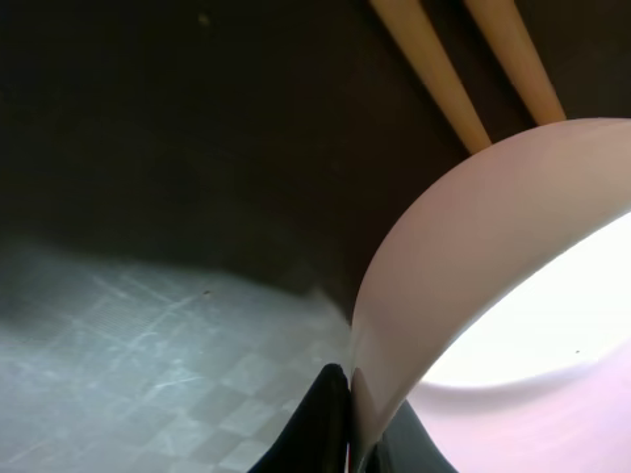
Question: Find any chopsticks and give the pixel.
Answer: (444, 79)

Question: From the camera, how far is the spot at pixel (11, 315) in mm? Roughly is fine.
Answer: 76 millimeters

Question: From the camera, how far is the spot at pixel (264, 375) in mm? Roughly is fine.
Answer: 110 millimeters

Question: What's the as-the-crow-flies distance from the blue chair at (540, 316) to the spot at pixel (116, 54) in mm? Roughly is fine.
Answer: The camera can't see the blue chair from here.

